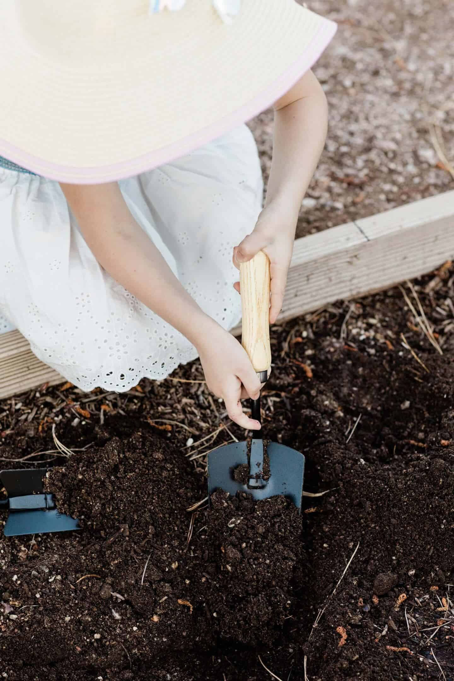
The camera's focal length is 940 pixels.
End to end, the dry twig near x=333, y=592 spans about 9.9 centimeters.
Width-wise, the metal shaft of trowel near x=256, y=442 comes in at 1.1 centimeters.
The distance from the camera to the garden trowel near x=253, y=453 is 90.8 centimeters.
